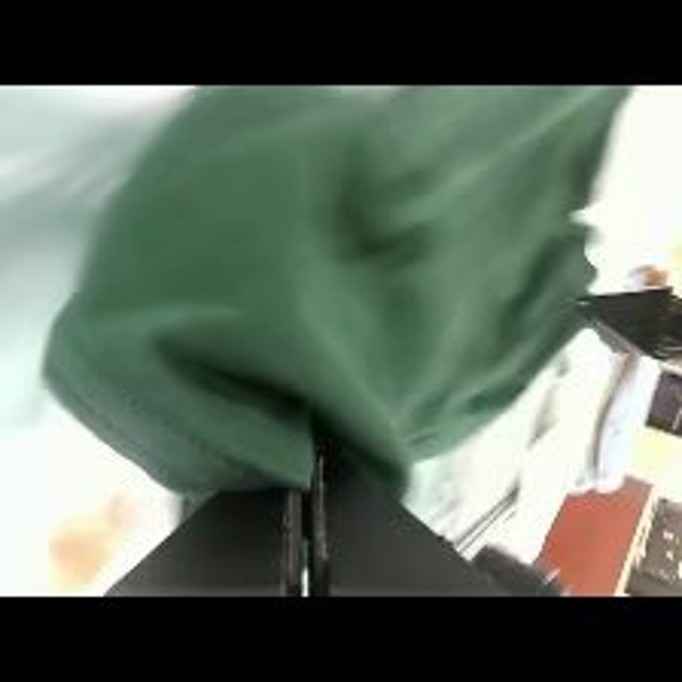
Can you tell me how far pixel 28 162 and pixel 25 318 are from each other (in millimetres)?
42

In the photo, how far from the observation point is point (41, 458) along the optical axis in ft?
0.720

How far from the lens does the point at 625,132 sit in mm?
709

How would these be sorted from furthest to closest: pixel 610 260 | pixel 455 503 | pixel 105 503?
pixel 610 260, pixel 455 503, pixel 105 503

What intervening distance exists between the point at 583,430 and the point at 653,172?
13.98 inches

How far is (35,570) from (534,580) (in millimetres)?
538

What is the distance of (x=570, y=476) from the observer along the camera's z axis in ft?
3.433

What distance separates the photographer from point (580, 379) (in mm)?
890

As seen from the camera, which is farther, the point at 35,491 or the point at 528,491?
the point at 528,491

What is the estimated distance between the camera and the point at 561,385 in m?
0.812

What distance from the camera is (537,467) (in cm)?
83.4

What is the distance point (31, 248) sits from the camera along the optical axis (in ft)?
0.638

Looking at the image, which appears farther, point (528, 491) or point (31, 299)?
point (528, 491)

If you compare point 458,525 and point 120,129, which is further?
point 458,525

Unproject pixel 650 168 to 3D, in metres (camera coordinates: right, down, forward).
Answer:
(0.393, -0.218, 0.865)

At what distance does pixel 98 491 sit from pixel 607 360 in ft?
2.969

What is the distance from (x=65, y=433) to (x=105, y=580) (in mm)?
67

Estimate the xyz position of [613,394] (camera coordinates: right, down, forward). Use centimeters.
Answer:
(43.9, 6.2, 108.7)

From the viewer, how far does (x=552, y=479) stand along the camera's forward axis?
93.5 centimetres

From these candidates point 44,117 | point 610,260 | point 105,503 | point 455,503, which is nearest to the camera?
point 44,117

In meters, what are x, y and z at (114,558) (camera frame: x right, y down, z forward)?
(-0.073, 0.074, 0.262)

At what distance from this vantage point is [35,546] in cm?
22.8
